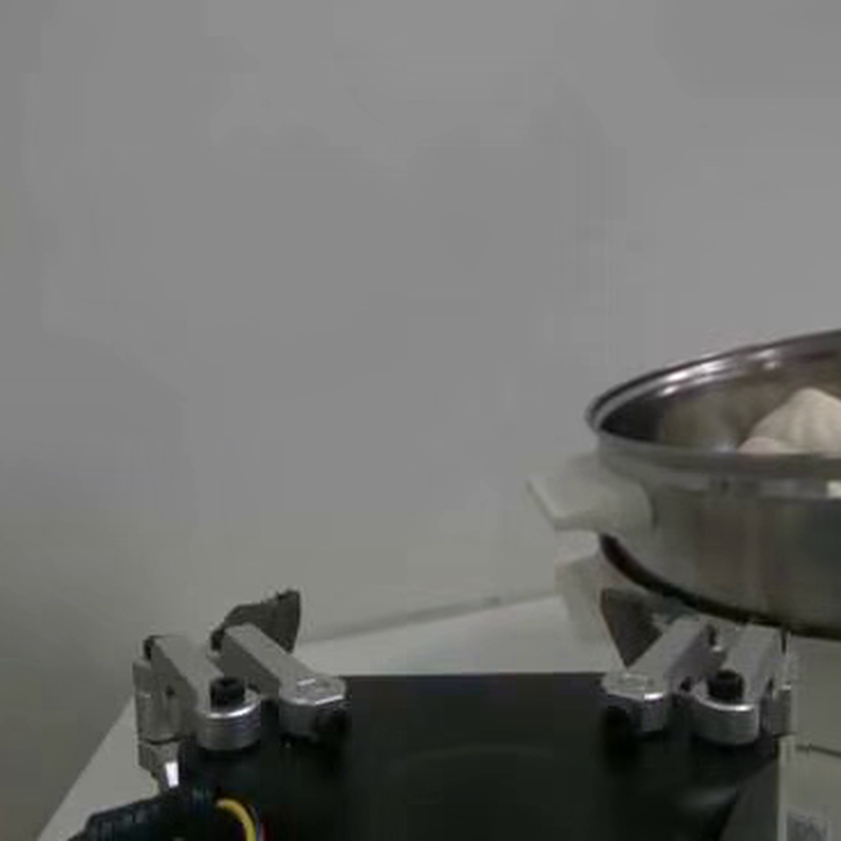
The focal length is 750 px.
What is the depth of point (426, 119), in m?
0.634
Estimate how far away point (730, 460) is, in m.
0.289
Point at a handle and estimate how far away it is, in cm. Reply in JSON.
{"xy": [593, 501], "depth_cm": 34.7}
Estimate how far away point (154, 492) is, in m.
0.701
